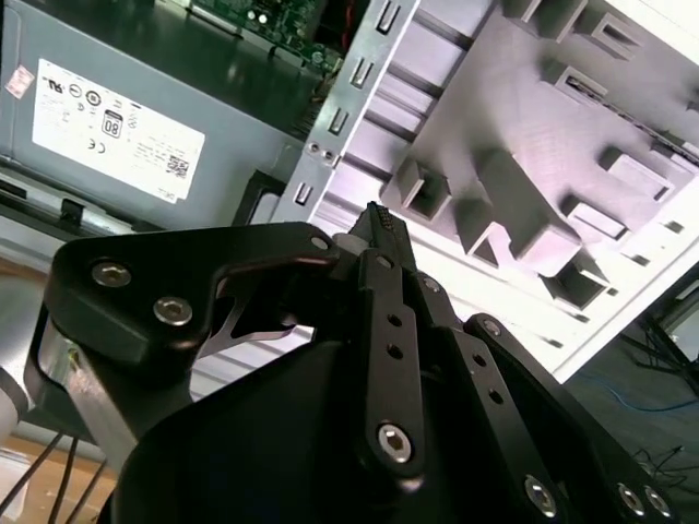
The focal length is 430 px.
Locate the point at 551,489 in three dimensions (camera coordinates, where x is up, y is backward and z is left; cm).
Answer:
(-3.7, -6.9, -3.3)

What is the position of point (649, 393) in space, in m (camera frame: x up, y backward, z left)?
(-0.522, -1.651, -1.162)

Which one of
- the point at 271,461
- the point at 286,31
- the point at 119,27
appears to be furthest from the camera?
the point at 286,31

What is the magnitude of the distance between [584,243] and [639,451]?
6.518ft

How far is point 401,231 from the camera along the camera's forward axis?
0.152 meters

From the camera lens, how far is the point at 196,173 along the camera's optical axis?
0.702 ft

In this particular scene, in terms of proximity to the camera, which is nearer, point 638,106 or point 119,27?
point 119,27

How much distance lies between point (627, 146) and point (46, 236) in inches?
15.92

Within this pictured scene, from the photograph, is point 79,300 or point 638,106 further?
point 638,106

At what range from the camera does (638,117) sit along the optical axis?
0.330m

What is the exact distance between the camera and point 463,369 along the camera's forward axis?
91 mm

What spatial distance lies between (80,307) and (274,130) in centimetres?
14.7

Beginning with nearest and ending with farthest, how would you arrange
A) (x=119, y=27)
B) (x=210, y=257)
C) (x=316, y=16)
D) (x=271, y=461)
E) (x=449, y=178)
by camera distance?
(x=271, y=461) < (x=210, y=257) < (x=316, y=16) < (x=119, y=27) < (x=449, y=178)

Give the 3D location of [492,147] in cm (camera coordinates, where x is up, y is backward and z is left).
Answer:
(8.9, -34.8, -11.6)

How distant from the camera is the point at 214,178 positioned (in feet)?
0.704

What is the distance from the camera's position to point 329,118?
7.21 inches

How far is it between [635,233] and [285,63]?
330 mm

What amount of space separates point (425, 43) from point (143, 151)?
0.715 ft

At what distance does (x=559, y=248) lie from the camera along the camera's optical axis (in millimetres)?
237

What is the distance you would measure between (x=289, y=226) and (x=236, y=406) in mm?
59

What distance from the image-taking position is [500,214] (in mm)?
298

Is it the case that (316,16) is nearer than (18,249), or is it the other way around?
(316,16)

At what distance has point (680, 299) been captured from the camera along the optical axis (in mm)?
1240
